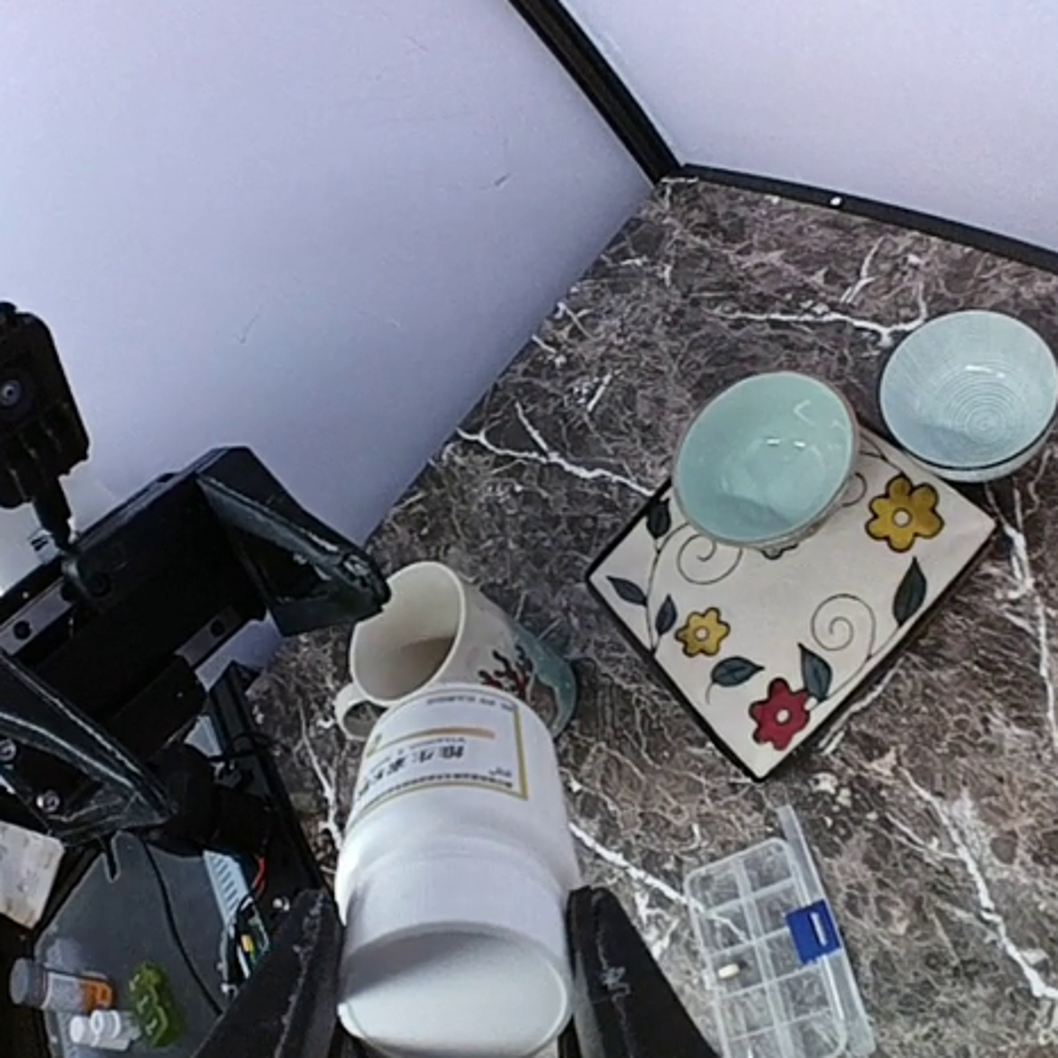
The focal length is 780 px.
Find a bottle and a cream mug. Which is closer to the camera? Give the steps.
Bottle: at (456, 868), depth ≈ 8.5 cm
Cream mug: at (394, 654), depth ≈ 49.2 cm
Compare the depths: 8.5 < 49.2
Answer: bottle
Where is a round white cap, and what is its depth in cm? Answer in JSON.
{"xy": [456, 954], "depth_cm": 7.7}
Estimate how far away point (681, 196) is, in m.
0.702
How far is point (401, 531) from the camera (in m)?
0.746
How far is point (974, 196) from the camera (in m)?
0.450
